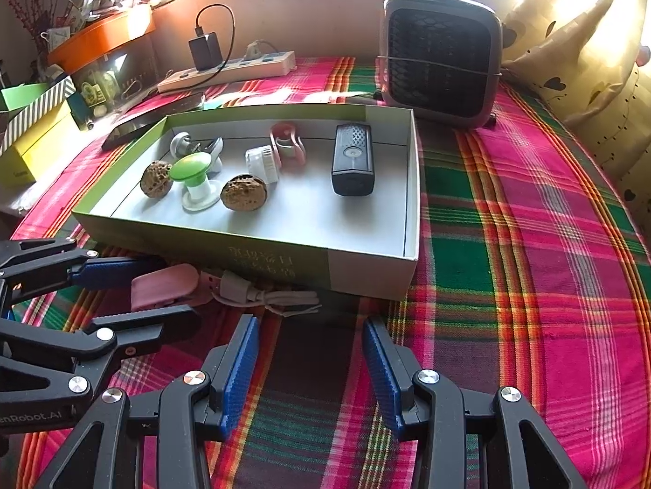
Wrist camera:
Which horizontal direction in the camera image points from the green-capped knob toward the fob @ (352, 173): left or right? Right.
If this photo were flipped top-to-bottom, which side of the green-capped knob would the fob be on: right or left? Right.
